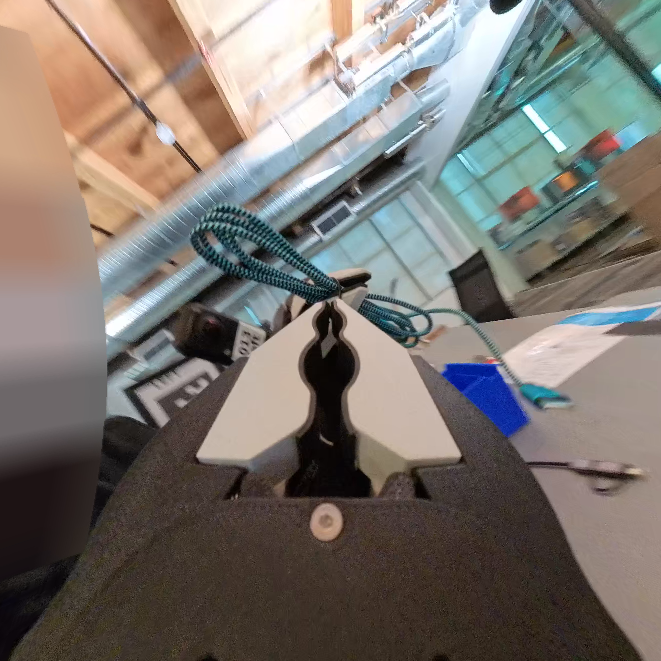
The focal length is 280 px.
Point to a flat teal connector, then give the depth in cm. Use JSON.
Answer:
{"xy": [543, 397], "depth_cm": 46.0}

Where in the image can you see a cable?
(608, 475)

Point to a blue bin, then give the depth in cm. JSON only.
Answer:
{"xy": [489, 396], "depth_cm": 44.0}

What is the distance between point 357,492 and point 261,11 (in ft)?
10.795

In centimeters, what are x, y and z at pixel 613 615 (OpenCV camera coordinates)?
(20.2, 20.4, 19.6)

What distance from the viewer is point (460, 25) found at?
259.2 cm

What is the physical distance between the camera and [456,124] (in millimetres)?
3619

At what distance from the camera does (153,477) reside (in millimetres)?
60

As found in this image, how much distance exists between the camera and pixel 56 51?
1.726 meters

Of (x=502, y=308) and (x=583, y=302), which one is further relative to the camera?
(x=583, y=302)

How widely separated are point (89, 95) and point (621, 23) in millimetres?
5462

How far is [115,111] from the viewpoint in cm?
215.6

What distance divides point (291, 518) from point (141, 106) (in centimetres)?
316.2

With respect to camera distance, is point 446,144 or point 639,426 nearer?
point 639,426

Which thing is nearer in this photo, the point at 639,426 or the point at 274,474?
the point at 274,474

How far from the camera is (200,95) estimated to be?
7.967 feet

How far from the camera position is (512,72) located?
3.725 metres

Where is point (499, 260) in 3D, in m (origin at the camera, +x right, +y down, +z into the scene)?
(2.998, -1.209, 4.889)

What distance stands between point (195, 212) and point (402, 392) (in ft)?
10.295

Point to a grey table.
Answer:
(590, 572)

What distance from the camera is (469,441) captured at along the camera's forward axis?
2.66 inches
